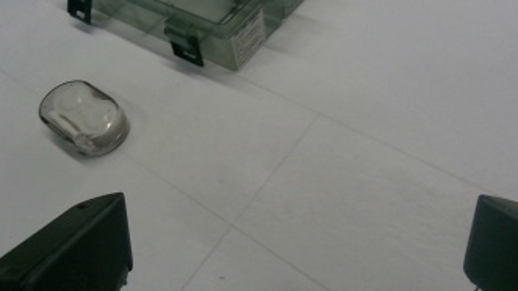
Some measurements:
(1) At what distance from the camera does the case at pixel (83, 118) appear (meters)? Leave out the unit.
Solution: 0.222
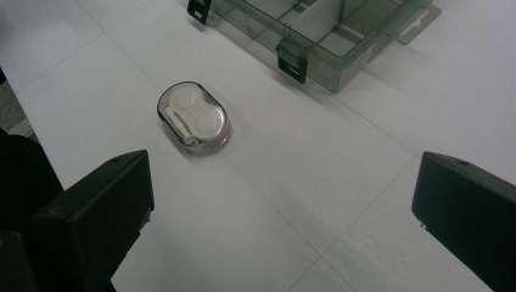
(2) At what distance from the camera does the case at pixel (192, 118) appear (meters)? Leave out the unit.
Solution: 0.194
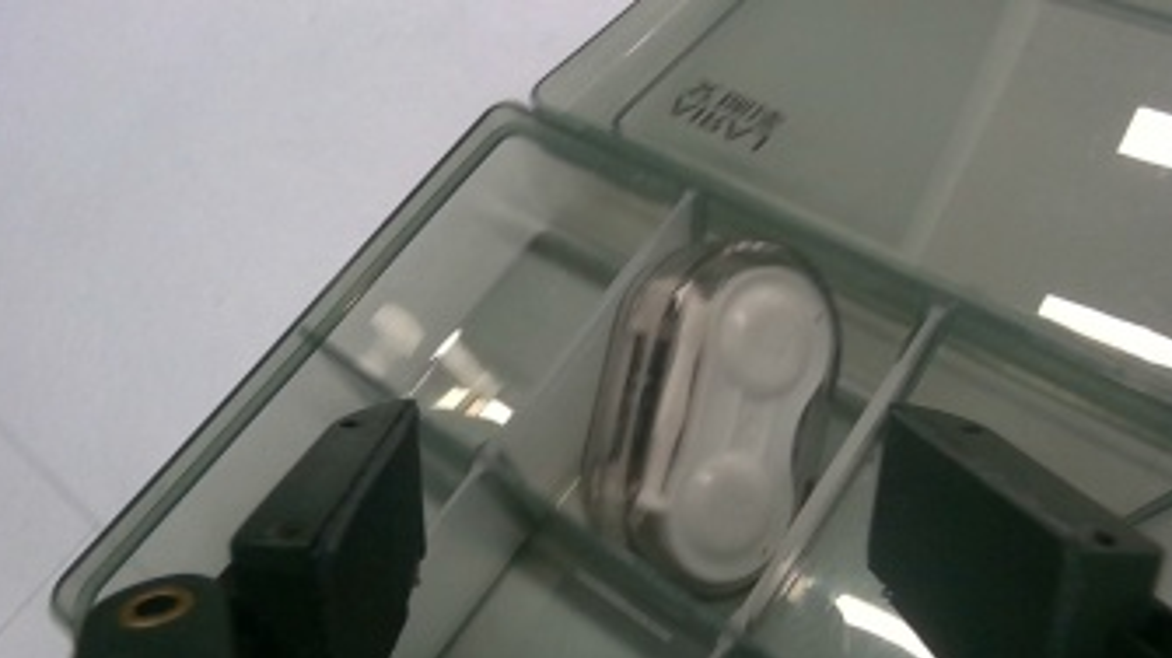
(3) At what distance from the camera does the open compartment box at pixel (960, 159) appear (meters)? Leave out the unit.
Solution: 0.181
